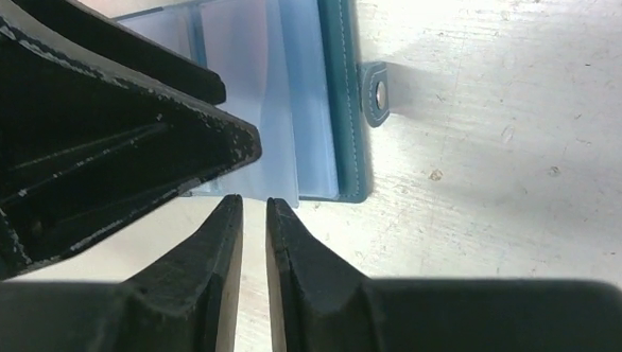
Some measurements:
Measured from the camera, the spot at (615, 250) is 7.3 inches away.
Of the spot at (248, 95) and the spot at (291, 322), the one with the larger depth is the spot at (248, 95).
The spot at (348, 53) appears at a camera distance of 7.8 inches.
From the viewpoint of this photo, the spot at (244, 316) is 10.6 inches away.
